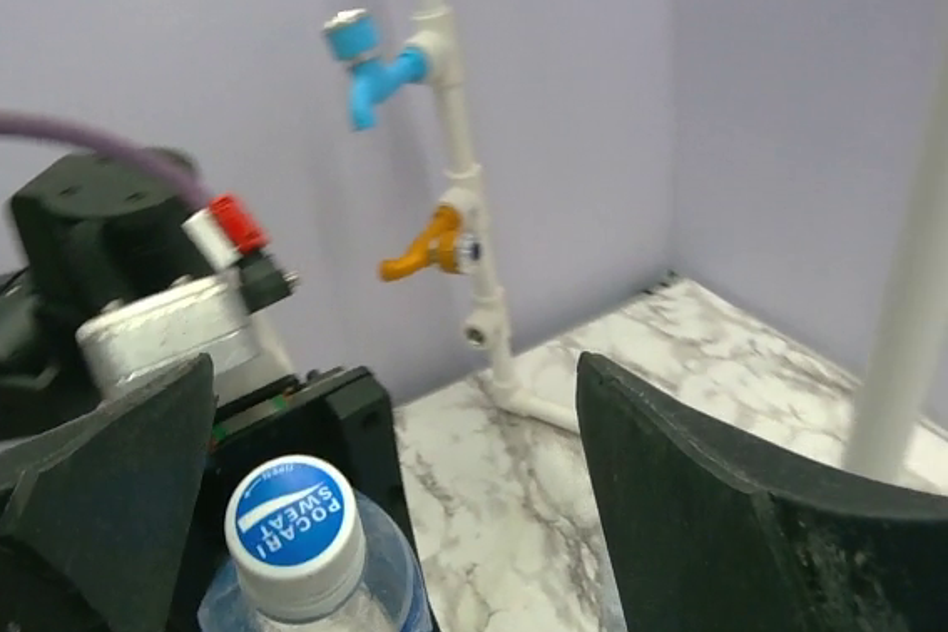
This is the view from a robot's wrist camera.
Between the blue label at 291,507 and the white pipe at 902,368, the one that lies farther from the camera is the white pipe.
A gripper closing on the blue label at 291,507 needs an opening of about 2.3 centimetres.
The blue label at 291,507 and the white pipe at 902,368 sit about 27.7 centimetres from each other.
